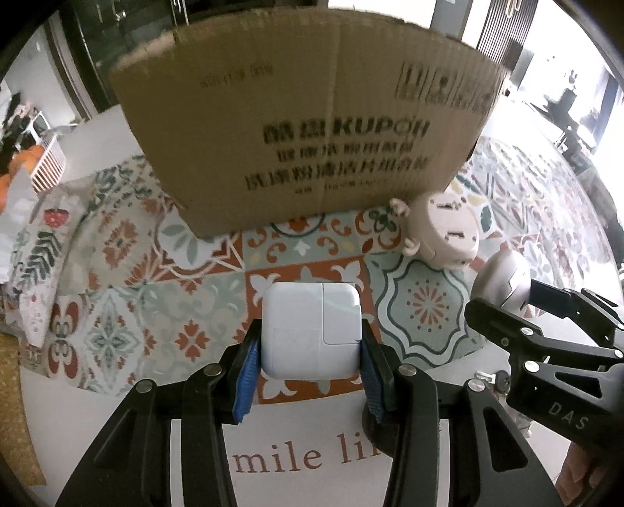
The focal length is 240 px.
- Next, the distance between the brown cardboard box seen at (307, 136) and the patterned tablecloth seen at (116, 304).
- 210 millimeters
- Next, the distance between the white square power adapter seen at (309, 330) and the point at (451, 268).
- 130 millimeters
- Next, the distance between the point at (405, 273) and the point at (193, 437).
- 178 millimeters
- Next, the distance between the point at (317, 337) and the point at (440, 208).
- 143 millimeters
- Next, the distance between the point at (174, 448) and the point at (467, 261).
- 274 millimeters
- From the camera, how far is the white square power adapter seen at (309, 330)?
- 98 millimeters
